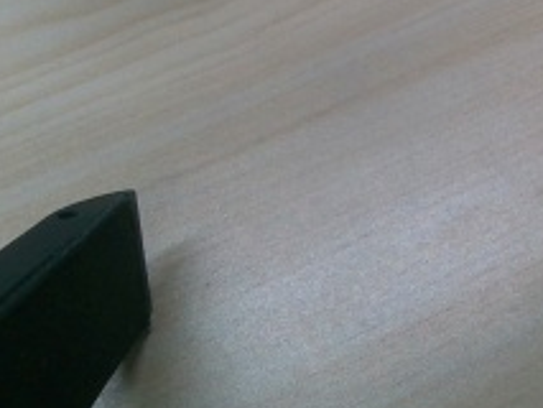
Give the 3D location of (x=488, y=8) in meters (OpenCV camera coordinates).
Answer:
(0.051, -0.046, 0.121)

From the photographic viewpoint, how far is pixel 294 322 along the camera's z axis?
0.098 m

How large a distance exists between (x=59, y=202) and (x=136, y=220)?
0.033 m

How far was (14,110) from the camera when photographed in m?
0.122

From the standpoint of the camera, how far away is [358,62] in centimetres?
11.9

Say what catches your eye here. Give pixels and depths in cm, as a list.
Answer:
- tabletop [365, 59]: 11.9 cm

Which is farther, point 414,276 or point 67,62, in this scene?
point 67,62

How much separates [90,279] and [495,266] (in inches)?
2.65

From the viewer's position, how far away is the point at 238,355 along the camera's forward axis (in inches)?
3.84

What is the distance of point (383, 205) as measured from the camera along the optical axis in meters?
0.105

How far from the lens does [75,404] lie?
0.244ft

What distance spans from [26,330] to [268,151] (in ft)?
0.191

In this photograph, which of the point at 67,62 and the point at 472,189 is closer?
the point at 472,189

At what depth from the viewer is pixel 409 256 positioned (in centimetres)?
10.0

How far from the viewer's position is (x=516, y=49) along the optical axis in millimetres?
116

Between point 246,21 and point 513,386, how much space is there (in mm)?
93

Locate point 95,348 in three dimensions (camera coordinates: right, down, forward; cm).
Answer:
(-2.2, 1.9, 7.7)

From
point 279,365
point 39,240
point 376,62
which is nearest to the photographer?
point 39,240
